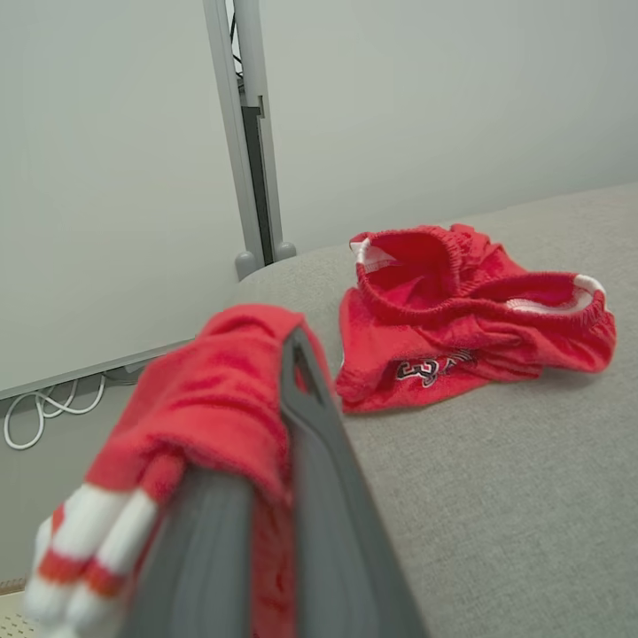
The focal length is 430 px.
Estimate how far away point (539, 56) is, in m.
0.762
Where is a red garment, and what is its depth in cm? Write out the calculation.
Position in the image: (459, 322)
Edges: (340, 325), (605, 296)
Span in pixels = √((605 - 340)² + (325 - 296)²) = 267 px
True span ≈ 17.4 cm
Distance from the camera = focal length × true span / span in pixels = 430 × 17.4 / 267 = 28.0 cm
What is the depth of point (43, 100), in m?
0.604
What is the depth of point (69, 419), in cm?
85.6
